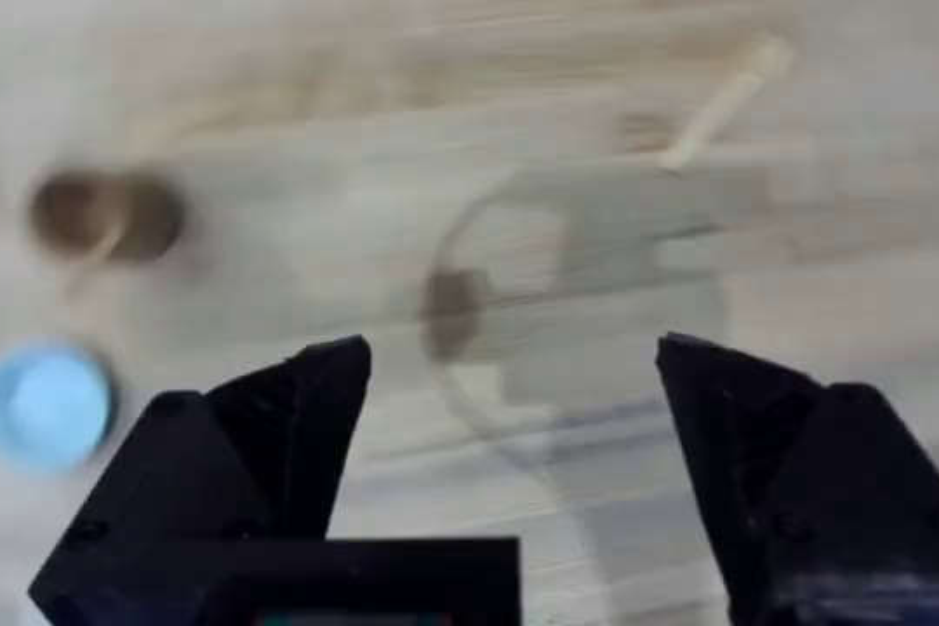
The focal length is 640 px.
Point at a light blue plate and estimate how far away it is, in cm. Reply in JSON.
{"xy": [46, 385], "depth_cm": 41.1}
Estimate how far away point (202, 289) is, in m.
0.416
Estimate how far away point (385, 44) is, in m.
0.409
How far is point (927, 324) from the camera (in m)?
0.441
